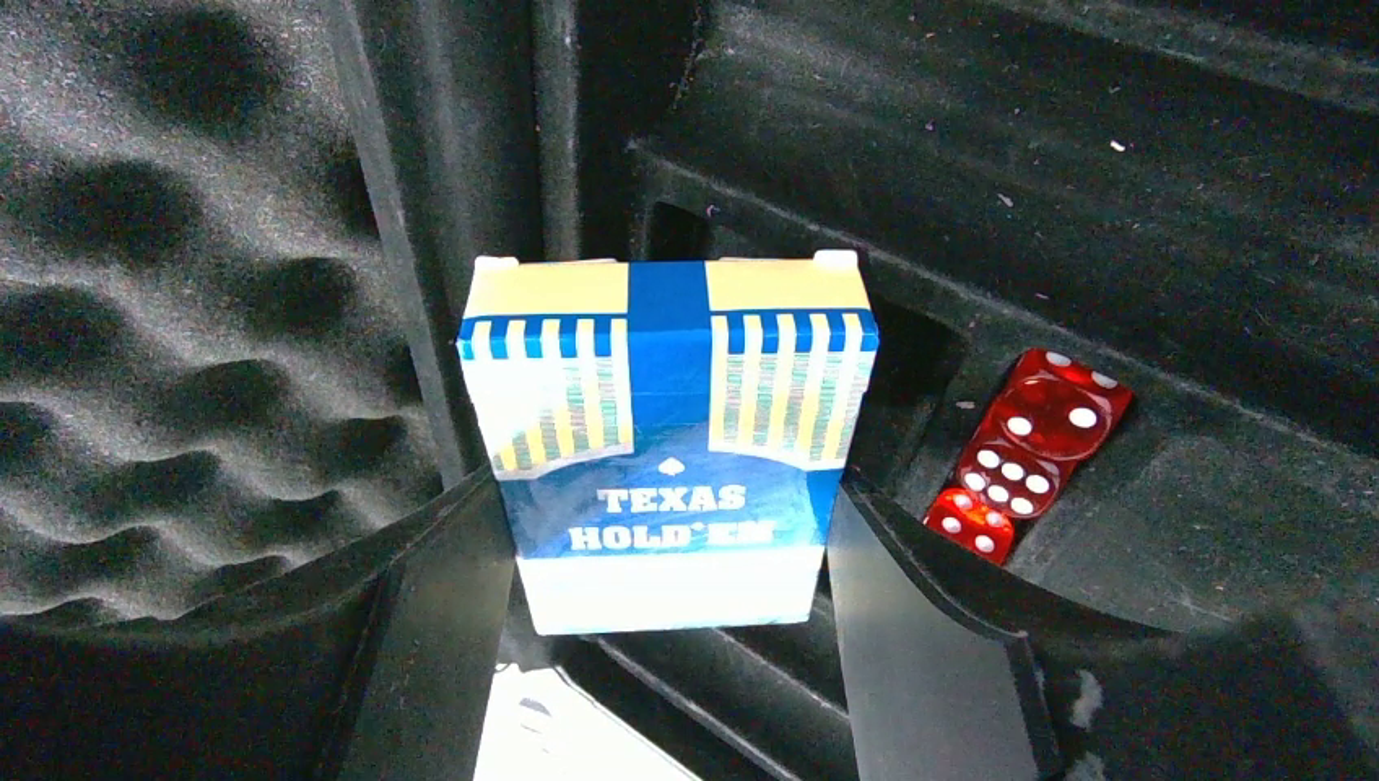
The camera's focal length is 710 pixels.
the red die at <1056, 414> grip opening - 0.7in
depth to the red die at <1056, 414> - 4.7in
